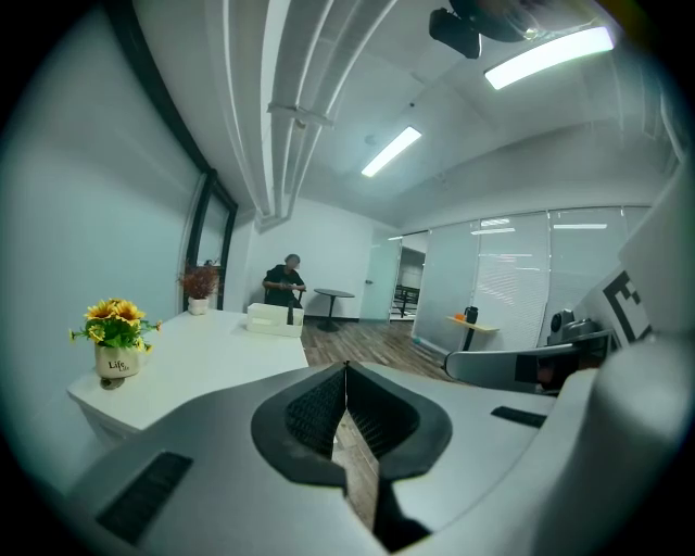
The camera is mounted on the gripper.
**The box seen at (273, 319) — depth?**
26.8 inches

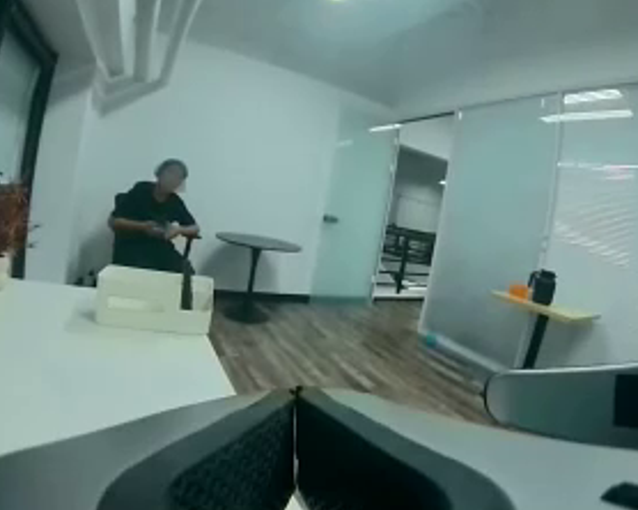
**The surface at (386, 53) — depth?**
157.6 inches

